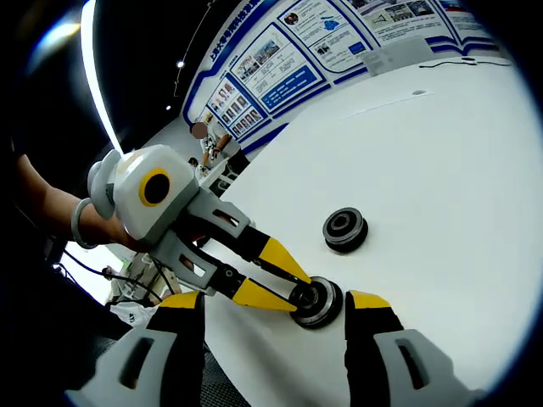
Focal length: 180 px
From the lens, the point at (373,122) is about 30.1 centimeters away.
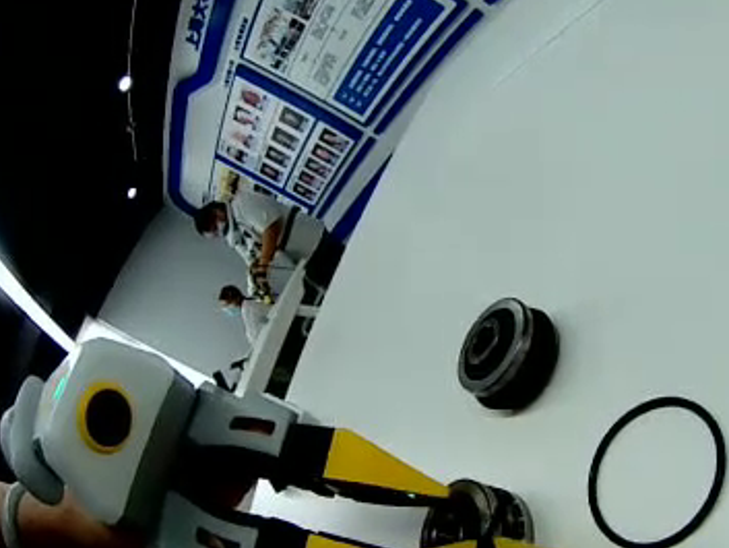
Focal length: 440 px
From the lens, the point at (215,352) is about 420.9 centimeters away.
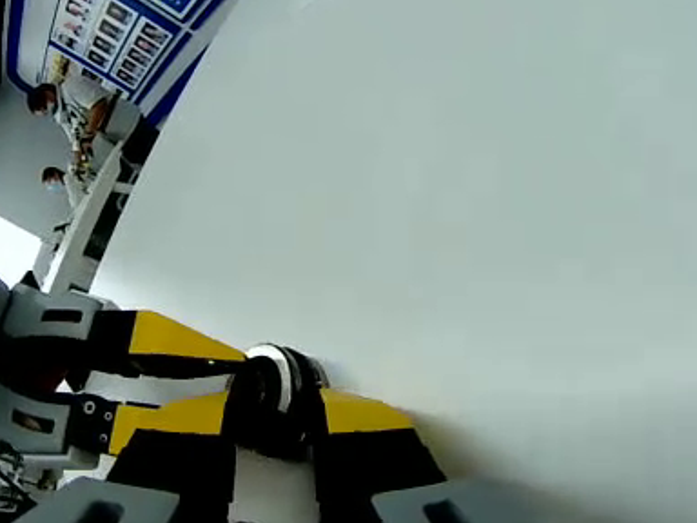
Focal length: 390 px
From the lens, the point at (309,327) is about 15.7 centimeters away.
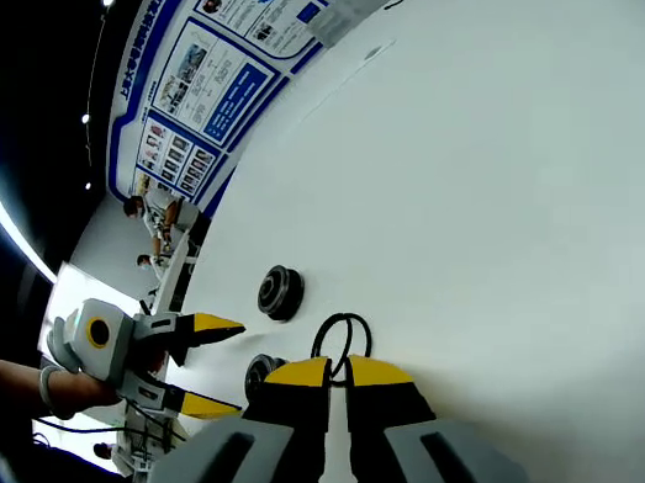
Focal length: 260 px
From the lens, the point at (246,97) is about 216.2 centimeters away.
